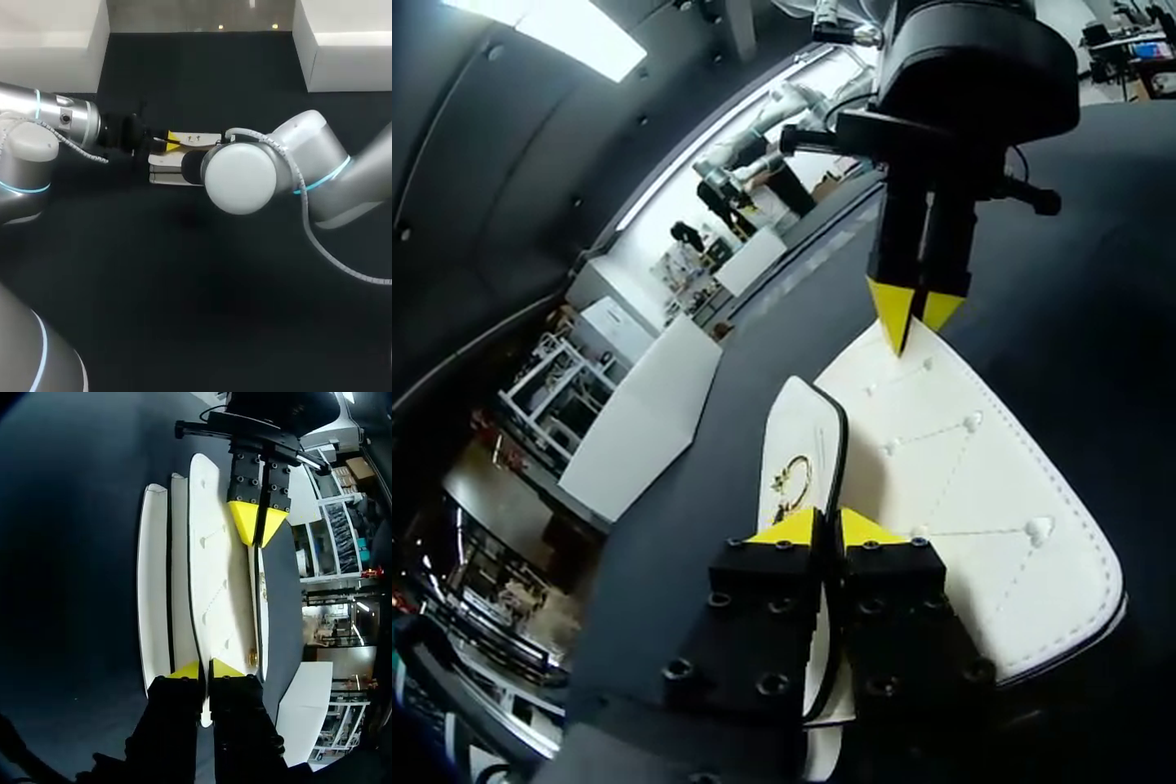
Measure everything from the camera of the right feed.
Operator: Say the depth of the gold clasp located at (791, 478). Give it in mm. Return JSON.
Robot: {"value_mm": 164}
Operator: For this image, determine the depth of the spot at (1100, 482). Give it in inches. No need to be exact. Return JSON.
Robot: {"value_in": 4}
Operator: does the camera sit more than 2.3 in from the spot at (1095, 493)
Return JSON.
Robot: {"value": true}
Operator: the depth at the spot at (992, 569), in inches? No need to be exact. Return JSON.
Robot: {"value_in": 3}
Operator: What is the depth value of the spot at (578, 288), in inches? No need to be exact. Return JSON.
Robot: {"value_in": 189}
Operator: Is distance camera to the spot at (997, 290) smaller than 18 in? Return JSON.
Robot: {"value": true}
